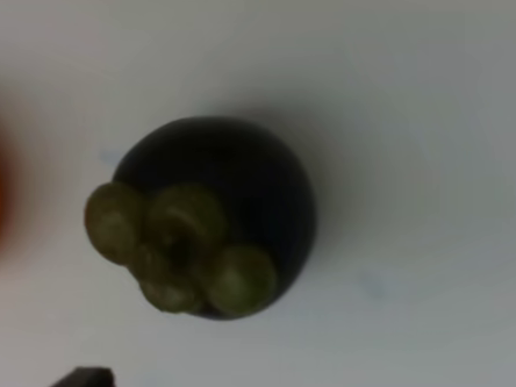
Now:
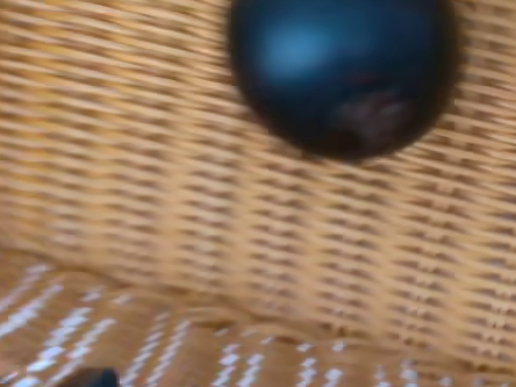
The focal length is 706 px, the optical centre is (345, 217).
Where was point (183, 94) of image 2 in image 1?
out of view
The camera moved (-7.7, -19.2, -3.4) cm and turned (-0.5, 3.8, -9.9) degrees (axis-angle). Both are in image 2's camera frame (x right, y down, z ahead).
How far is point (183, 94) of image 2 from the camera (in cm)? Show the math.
Match in image 1: out of view, so can't triangulate
Depth ≈ 23.9 cm
